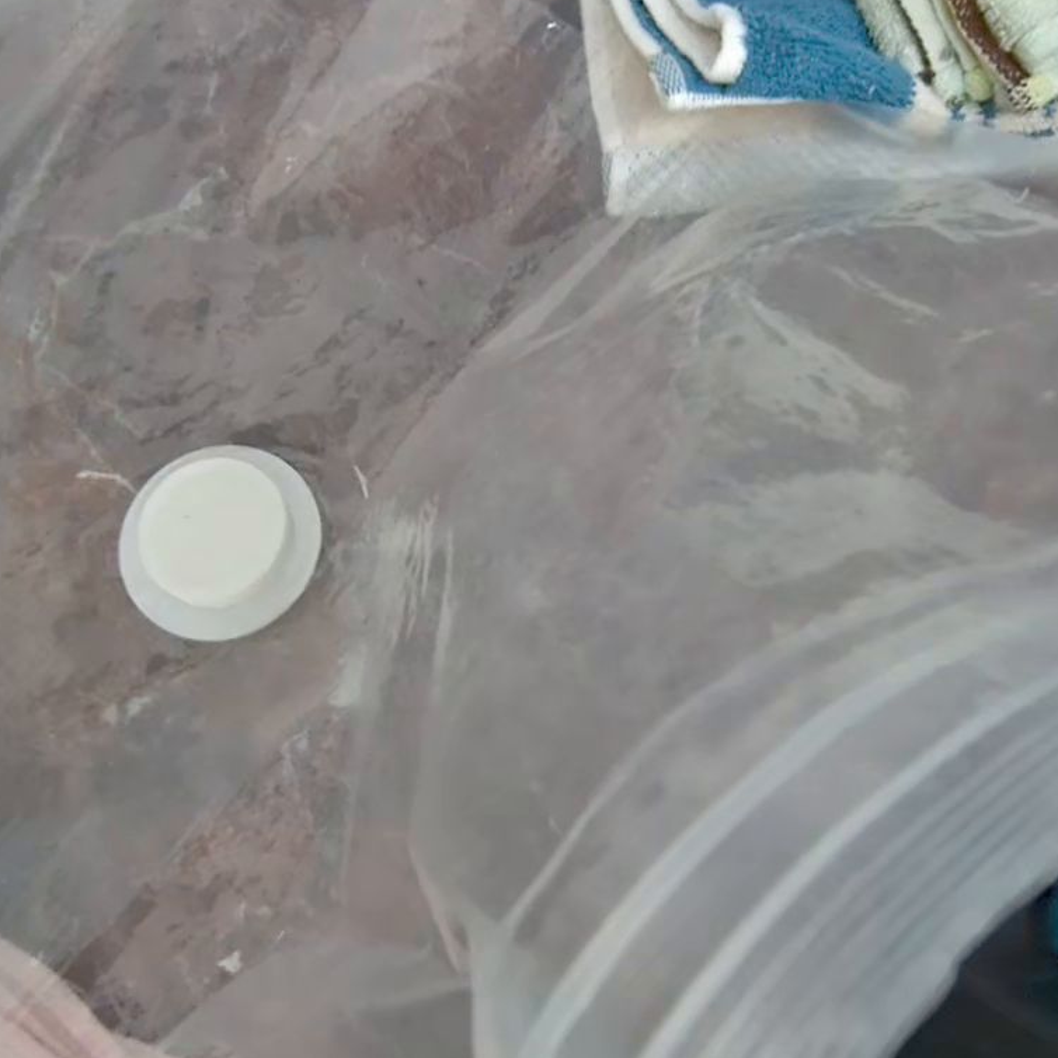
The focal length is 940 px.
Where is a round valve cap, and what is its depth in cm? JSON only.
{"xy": [218, 542], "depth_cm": 27.1}
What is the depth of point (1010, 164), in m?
0.267
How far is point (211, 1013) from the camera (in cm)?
24.8
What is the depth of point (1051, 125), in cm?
24.9
